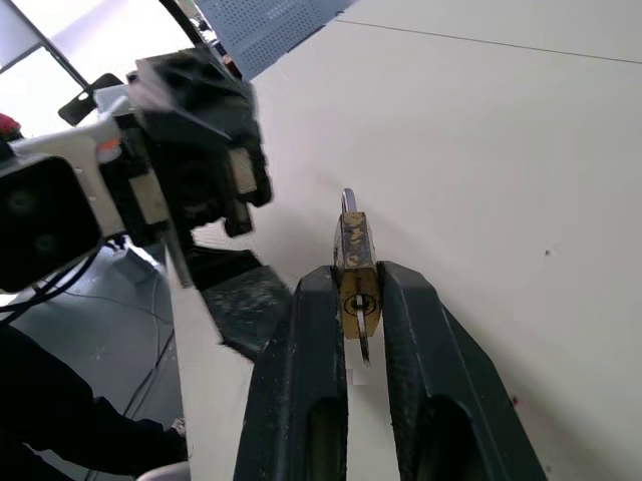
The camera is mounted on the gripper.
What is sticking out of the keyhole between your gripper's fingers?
A key

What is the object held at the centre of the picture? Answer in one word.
Padlock

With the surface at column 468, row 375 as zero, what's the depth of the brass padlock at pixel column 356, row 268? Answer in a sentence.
It's 3.1 cm deeper.

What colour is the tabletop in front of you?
The tabletop is white.

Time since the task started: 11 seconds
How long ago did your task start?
11 seconds ago

